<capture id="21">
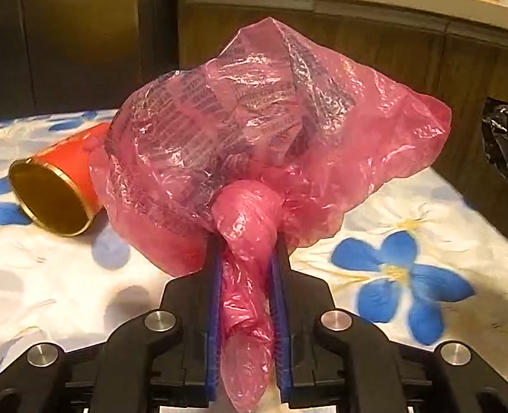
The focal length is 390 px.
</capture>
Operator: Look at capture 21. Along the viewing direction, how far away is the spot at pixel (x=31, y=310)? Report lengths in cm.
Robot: 20.0 centimeters.
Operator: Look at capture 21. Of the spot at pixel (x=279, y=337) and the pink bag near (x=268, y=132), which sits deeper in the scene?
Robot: The pink bag near (x=268, y=132).
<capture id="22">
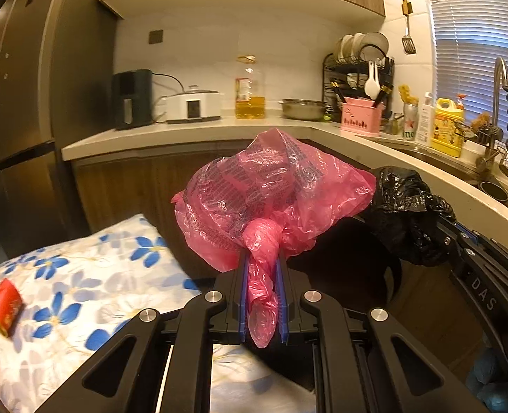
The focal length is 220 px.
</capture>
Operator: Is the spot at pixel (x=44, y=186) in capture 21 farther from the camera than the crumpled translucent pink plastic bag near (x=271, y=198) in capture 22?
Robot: Yes.
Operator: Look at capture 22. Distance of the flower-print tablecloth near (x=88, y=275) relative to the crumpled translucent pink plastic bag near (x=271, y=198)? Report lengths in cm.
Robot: 35.5 centimeters.
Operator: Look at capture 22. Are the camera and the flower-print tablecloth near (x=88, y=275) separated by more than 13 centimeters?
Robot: Yes.
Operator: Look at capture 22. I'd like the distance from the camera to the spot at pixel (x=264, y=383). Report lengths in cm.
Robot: 16.4 centimeters.
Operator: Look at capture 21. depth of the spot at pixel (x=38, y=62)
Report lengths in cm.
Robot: 84.2 centimeters.
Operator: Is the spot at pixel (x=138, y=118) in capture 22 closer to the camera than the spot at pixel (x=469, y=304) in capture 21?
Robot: No.
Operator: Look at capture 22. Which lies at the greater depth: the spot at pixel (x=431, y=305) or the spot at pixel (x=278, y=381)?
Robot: The spot at pixel (x=431, y=305).
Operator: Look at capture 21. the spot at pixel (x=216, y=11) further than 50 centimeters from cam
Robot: Yes.
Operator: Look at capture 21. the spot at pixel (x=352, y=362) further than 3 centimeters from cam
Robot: Yes.
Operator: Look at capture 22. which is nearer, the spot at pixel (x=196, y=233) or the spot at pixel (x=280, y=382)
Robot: The spot at pixel (x=196, y=233).
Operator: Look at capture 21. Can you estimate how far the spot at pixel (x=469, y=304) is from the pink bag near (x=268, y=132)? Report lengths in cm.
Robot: 19.6 centimeters.
